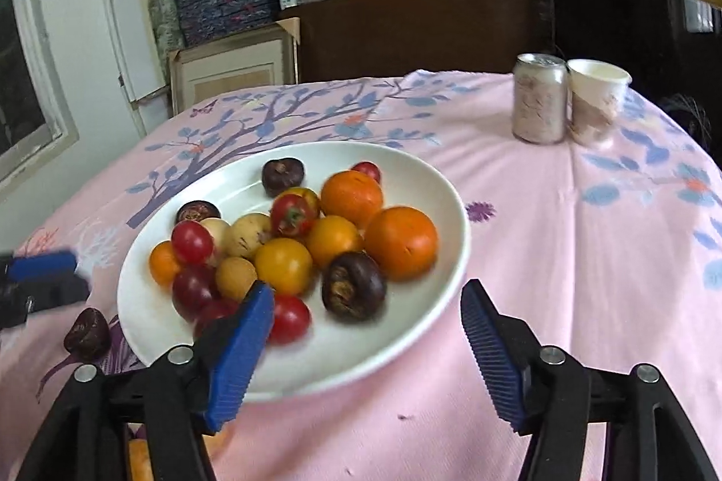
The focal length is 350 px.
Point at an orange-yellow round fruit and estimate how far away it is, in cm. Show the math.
Position in the image: (402, 241)
Edge pixels: (380, 212), (426, 271)
Span in pixels = √((426 − 380)² + (271 − 212)²) = 75 px
Actual span ≈ 4.5 cm
Distance = focal length × actual span ÷ span in pixels = 350 × 4.5 ÷ 75 = 21.0 cm
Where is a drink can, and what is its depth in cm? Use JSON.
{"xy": [539, 76], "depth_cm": 31.6}
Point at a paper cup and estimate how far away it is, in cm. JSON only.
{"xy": [596, 84], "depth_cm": 28.6}
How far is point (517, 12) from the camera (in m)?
0.920
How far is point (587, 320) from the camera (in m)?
0.170
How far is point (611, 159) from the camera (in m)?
0.299
